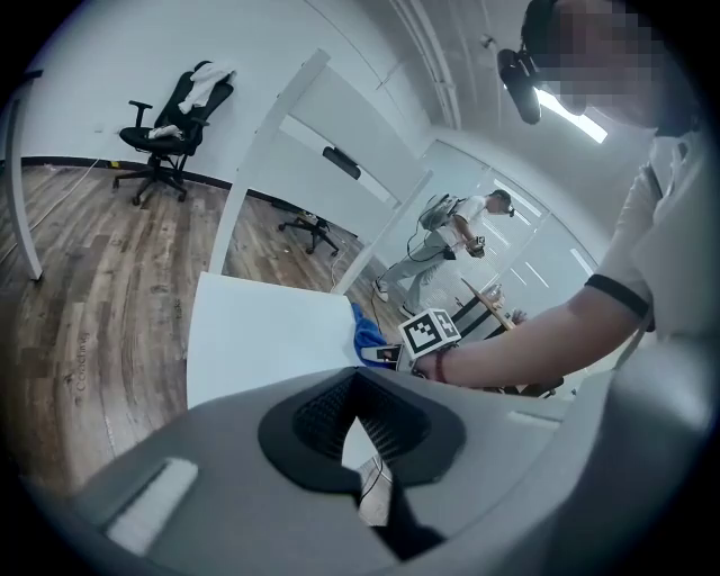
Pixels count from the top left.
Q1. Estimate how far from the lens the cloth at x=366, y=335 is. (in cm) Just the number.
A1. 39.7

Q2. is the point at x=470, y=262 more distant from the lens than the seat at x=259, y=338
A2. Yes.

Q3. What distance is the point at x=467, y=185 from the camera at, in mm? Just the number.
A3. 2132

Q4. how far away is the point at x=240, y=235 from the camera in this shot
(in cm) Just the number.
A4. 111.7

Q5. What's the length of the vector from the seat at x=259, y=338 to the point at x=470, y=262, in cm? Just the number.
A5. 269.9

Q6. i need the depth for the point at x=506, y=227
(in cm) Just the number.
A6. 187.4

